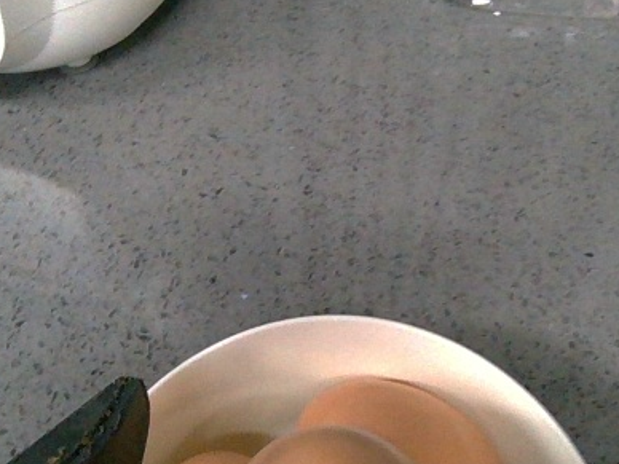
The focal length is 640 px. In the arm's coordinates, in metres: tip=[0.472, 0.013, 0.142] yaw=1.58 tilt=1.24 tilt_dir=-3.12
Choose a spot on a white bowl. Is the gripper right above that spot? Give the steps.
White bowl: at (236, 396)
Spot straight below the gripper: (387, 428)
Error right in the picture ≈ -0.035 m
Error up in the picture ≈ 0.027 m
Picture right, in the arm's axes = (cos(yaw), sin(yaw)) = (cos(1.58), sin(1.58)) = (-0.009, 1.000)
Picture up, in the arm's axes = (-sin(yaw), cos(yaw)) = (-1.000, -0.009)
Move = error right × picture right + error up × picture up = -0.035 × (-0.009, 1.000) + 0.027 × (-1.000, -0.009) = (-0.027, -0.035) m
New position = tip + move = (0.472, 0.013) + (-0.027, -0.035) = (0.445, -0.022) m
Length of the move = √((-0.027)² + (-0.035)²) = 0.044 m
Lined up (within 0.02 m)? 0.044 ≥ 0.02, so no
